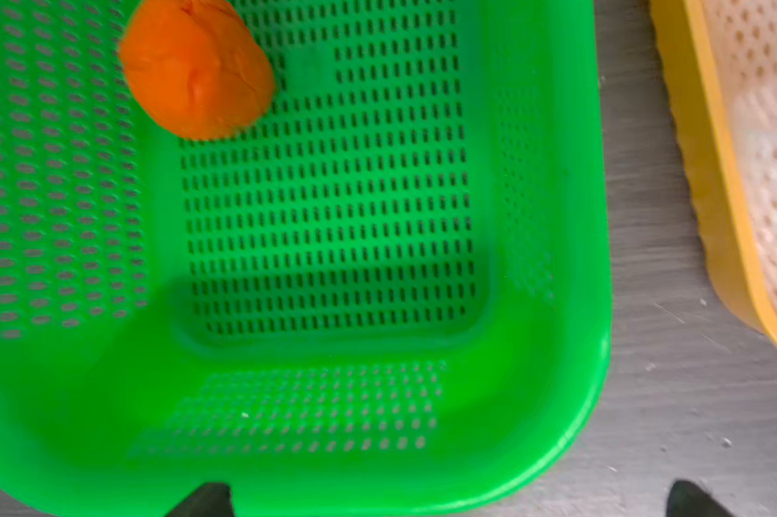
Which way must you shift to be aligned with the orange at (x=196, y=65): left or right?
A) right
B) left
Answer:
B) left
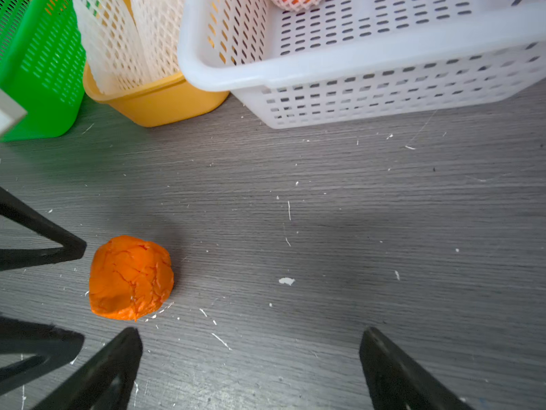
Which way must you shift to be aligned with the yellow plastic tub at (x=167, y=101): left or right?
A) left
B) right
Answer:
A) left
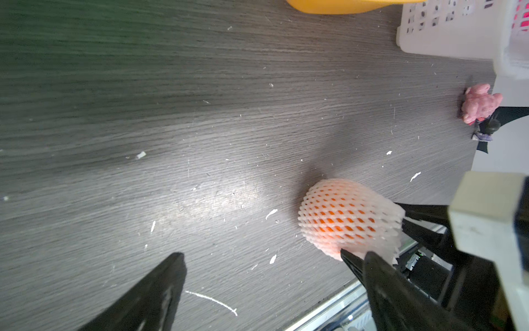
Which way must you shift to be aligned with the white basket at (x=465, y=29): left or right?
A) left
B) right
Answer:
B) right
